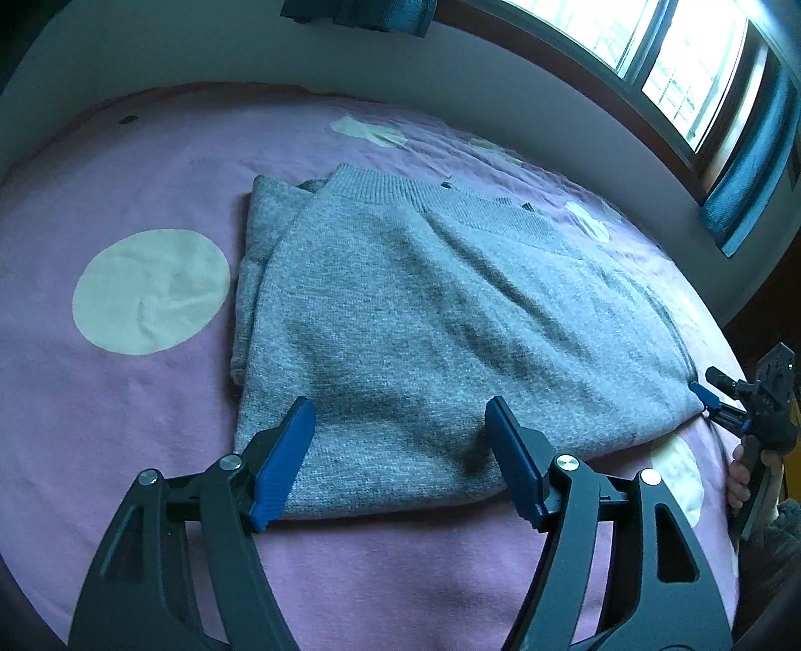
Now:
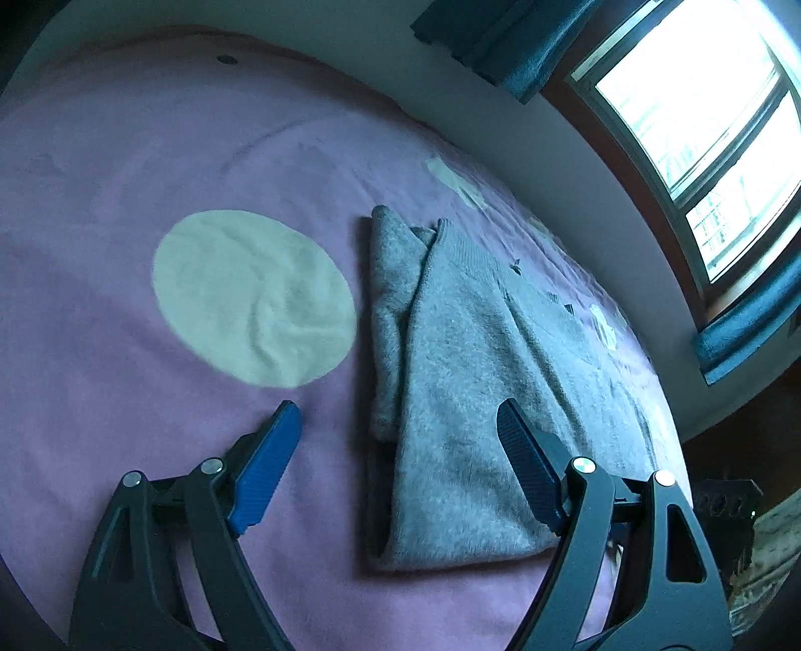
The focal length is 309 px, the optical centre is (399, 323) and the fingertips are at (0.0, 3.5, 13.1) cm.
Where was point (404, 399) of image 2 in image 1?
[251, 340]
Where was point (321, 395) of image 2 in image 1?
[191, 354]
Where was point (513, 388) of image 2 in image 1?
[425, 294]
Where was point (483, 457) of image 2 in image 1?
[367, 385]
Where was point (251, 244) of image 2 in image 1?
[141, 255]
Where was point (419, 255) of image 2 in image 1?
[303, 204]
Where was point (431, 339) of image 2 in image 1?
[299, 274]
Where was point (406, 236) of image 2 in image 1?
[286, 192]
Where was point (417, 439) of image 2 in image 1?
[266, 380]
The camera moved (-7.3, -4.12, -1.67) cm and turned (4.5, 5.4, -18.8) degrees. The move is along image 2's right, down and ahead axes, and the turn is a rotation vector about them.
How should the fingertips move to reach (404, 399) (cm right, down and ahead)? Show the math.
In image 1: (251, 340)
Lens distortion: small
Without the rotation = (251, 340) rotated by (-4.5, -5.4, 18.8) degrees = (212, 309)
Disparity in x = 212 - 404 = -192 px
Pixels from centre = 212 - 399 = -187 px
Depth = (focal length * move right - pixels from centre * move ahead) / disparity = (309 * (-7.3) - (-187) * (-1.67)) / (-192) = (-2255.7 - 312.29) / (-192) = -2567.99 / (-192) = 13.4 cm
Right of the camera = (x - centre x) * depth / focal length = (404 - 399) * 13.4 / 309 = 0.2 cm
Down from the camera = (y - centre y) * depth / focal length = (399 - 323) * 13.4 / 309 = 3.3 cm
From the fingertips = (right, down, depth) - fingertips = (0.2, 3.3, 13.4) - (0.0, 3.5, 13.1) = (0.2, -0.2, 0.3) cm
Would the fingertips close on that exact spot? yes
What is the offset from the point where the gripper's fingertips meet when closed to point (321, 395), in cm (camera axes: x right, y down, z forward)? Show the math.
In image 1: (191, 354)
Lens distortion: too large to triangulate
Depth by eye ~ 12.4 cm
Right of the camera ~ -3.3 cm
Down from the camera ~ 3.0 cm
From the fingertips = (right, down, depth) - fingertips = (-3.3, 3.0, 12.4) - (0.0, 3.5, 13.1) = (-3.3, -0.5, -0.7) cm
Would the fingertips close on that exact spot? maybe
